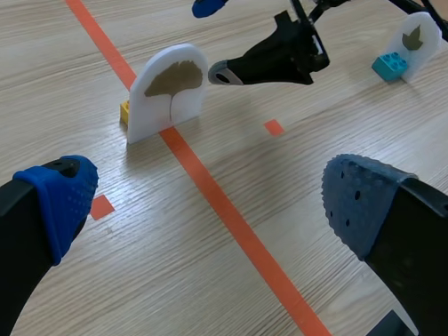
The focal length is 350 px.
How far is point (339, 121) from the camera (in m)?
0.432
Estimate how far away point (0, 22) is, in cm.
43.2
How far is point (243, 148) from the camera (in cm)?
38.1
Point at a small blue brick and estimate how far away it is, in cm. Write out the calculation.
Position in the image: (389, 65)
Edge pixels: (380, 56), (400, 76)
Size in pixels = sqrt((400 - 380)^2 + (76 - 56)^2) = 28 px
Actual size: about 4.1 cm
Depth = focal length * actual size / size in pixels = 350 * 4.1 / 28 = 51.2 cm
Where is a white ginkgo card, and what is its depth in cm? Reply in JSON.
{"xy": [168, 89], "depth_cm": 33.2}
